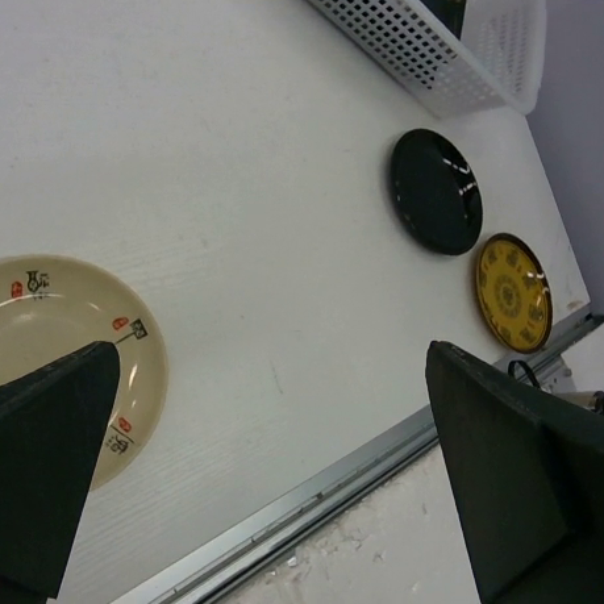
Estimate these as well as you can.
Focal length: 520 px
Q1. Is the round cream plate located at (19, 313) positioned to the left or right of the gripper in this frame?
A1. left

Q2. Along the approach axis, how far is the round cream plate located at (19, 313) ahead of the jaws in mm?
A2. Looks like 111 millimetres.

